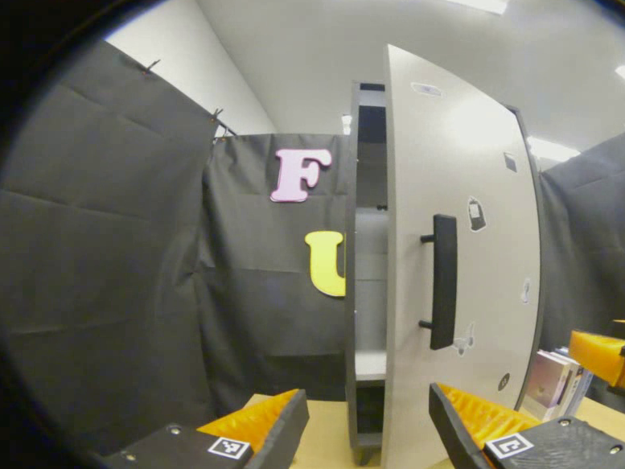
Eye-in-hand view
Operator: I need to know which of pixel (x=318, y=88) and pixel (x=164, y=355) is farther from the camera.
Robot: pixel (x=318, y=88)
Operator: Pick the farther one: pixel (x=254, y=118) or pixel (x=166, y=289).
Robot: pixel (x=254, y=118)
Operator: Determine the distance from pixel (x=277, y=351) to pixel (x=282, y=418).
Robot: approximately 0.981 metres
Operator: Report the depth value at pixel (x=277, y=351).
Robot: approximately 0.959 metres
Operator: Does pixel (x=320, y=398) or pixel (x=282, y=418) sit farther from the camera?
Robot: pixel (x=320, y=398)
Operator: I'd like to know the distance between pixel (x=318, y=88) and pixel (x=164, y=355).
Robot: approximately 2.743 metres
